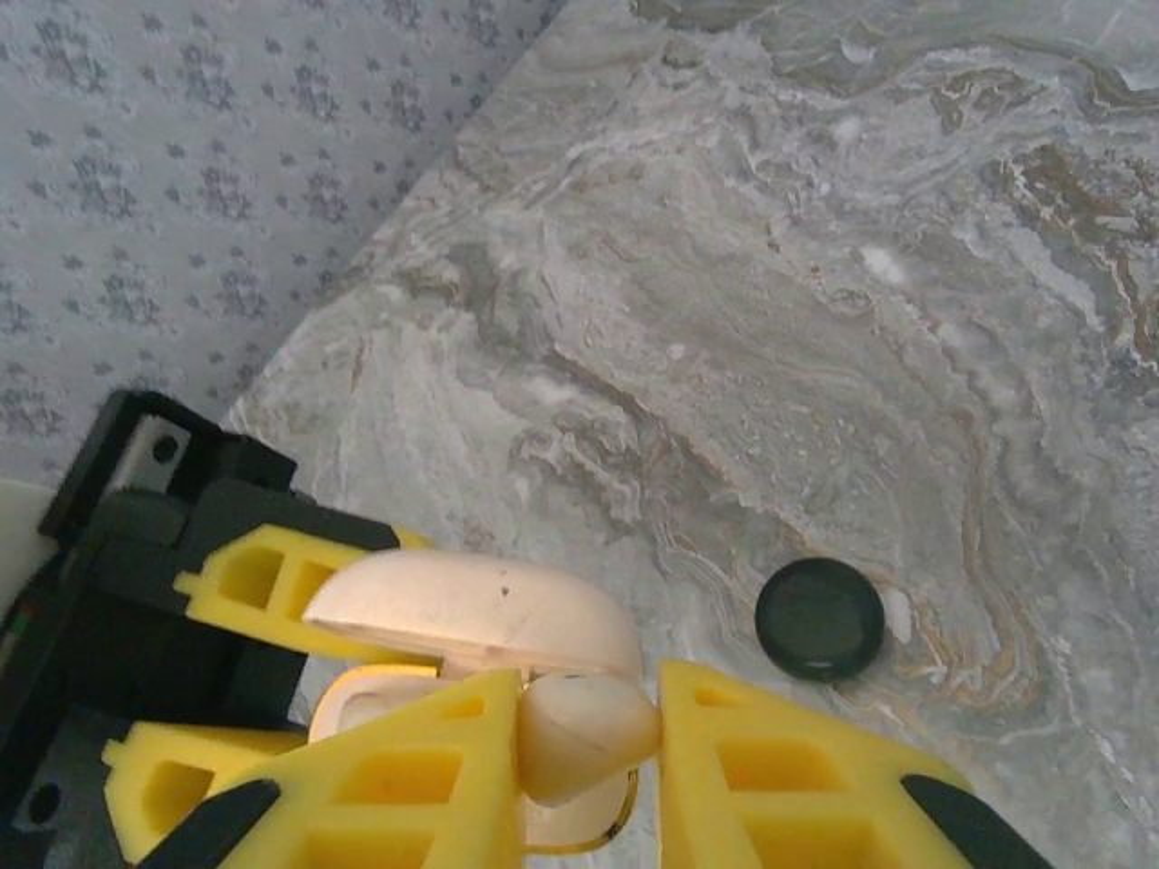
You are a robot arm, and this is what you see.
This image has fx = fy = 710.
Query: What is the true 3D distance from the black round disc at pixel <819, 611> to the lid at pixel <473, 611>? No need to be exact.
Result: 206 millimetres
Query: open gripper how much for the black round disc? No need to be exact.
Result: 48 millimetres
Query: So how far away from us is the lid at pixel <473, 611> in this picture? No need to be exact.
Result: 102 millimetres
